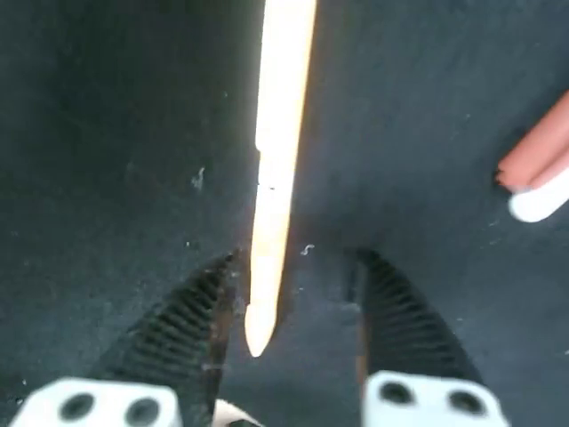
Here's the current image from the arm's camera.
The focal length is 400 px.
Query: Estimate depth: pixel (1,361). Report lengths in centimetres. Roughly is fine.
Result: 17
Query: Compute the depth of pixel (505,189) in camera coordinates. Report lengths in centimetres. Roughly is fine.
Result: 12
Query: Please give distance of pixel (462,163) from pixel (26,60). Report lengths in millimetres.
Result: 128
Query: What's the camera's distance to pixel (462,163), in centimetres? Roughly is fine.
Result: 12
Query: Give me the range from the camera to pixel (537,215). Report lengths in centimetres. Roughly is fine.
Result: 12
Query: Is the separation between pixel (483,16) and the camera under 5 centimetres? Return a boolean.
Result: False
